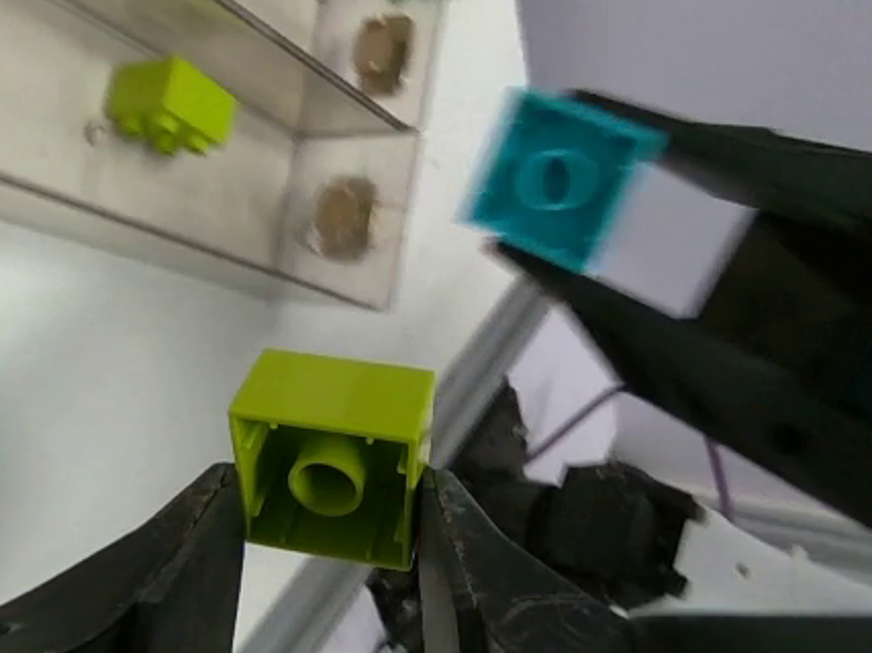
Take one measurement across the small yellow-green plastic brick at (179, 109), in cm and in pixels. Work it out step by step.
Physical size ≈ 4.6 cm
Edge pixels: (112, 75), (227, 133)
Apparent size = √((227 − 112)² + (133 − 75)²) = 129 px
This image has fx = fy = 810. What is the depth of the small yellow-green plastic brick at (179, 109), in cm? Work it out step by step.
Depth = focal length × physical size ÷ apparent size = 810 × 4.6 ÷ 129 = 28.9 cm
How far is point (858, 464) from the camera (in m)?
0.173
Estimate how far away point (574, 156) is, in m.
0.175
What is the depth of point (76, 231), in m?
0.267
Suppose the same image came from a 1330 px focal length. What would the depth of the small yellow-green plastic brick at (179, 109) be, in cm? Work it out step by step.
Depth = focal length × physical size ÷ apparent size = 1330 × 4.6 ÷ 129 = 47.4 cm
